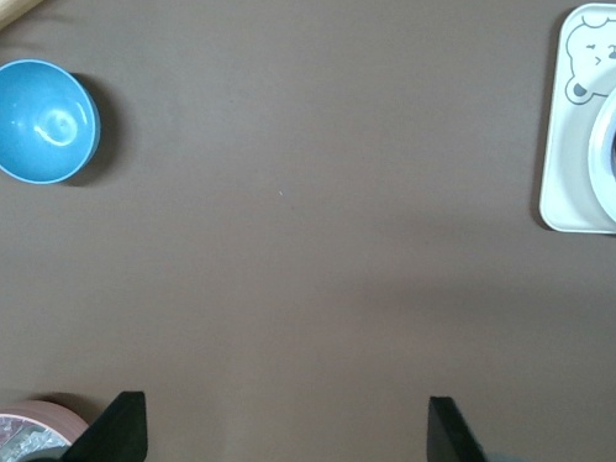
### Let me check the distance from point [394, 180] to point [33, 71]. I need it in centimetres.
43.1 centimetres.

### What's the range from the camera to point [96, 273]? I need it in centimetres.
61.7 centimetres.

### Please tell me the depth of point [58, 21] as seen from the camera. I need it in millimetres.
571 millimetres.

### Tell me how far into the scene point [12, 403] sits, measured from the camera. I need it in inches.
25.5 inches.

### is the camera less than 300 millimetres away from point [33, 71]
No.

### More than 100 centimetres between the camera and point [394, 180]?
No.

